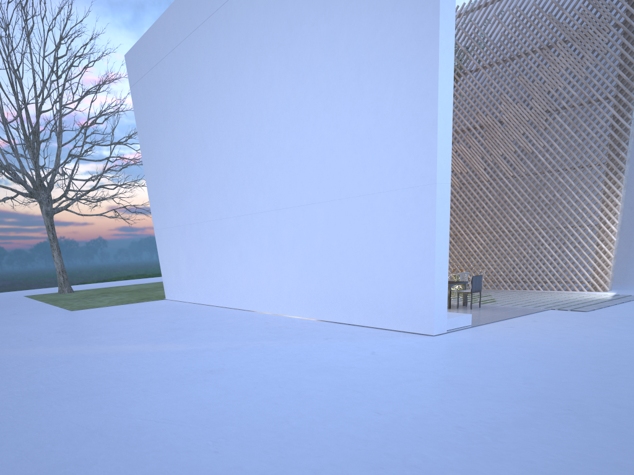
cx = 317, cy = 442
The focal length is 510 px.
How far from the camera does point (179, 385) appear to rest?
399 cm

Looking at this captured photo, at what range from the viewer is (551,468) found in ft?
7.21

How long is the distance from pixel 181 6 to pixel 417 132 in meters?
5.22

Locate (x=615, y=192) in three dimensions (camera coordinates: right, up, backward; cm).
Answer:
(410, 343, -700)

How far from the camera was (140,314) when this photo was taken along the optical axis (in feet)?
28.5

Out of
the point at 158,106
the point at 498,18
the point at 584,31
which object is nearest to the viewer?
the point at 584,31

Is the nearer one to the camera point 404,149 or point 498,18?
point 404,149

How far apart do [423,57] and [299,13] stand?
198 centimetres

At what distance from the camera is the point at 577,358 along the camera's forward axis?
12.9 ft

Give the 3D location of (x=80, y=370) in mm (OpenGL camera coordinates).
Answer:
(-2212, 673, -4757)

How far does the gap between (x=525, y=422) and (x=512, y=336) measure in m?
2.44

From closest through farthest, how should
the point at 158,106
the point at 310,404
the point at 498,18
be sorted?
the point at 310,404
the point at 498,18
the point at 158,106

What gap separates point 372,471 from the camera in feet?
7.51

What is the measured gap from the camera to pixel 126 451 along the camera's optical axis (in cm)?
273

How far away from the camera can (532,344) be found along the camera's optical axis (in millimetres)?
4486

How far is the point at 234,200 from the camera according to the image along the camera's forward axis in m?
7.57

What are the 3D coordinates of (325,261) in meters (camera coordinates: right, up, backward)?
(0.10, 2.21, -6.23)

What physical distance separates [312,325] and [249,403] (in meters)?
3.17

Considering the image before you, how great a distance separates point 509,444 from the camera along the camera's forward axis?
247 centimetres

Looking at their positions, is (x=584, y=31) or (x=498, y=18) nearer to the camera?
(x=584, y=31)

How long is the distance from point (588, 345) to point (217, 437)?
3317 millimetres

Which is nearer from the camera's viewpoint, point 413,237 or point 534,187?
point 413,237

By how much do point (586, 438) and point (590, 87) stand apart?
6816mm
